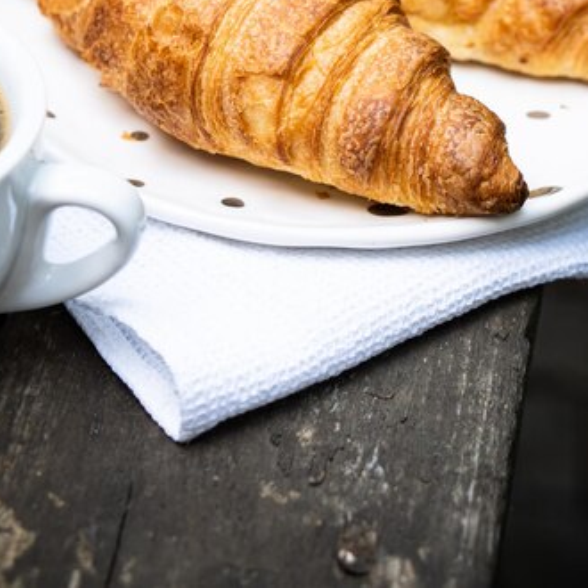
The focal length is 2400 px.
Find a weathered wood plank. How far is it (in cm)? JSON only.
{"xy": [237, 480], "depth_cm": 54.9}
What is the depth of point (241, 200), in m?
0.611
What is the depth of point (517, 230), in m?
0.608
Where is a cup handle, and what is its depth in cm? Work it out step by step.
Position in the image: (75, 271)
Opposite edges: (9, 312), (113, 175)
Span in the image = √((113 - 9)² + (312 - 175)²) = 172 px
Actual span ≈ 4.0 cm
Distance from the camera = focal length × actual span / span in the image = 2400 × 4.0 / 172 = 55.8 cm
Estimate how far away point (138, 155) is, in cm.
62.7
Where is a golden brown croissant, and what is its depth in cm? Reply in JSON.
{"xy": [266, 54], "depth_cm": 61.2}
